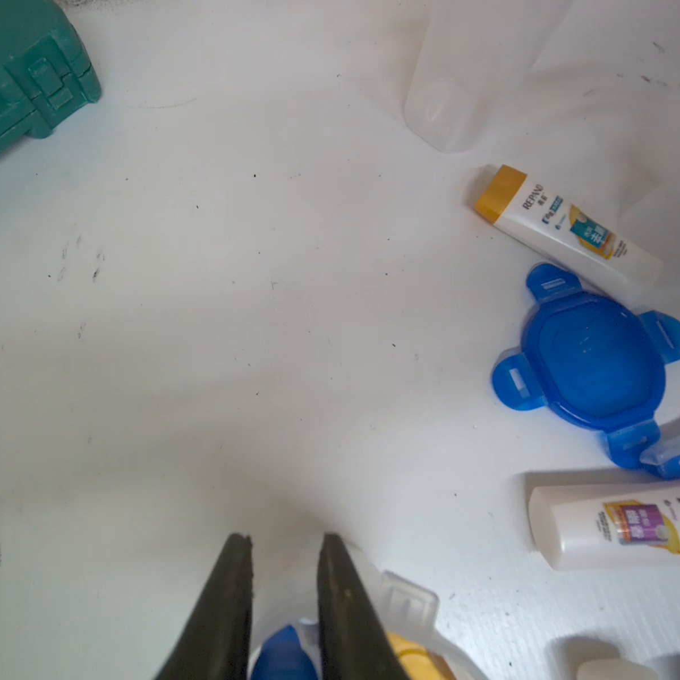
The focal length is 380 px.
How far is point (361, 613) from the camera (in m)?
0.07
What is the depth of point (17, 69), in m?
0.26
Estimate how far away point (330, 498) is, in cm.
22.8
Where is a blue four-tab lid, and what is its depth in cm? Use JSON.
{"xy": [587, 366], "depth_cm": 24.0}
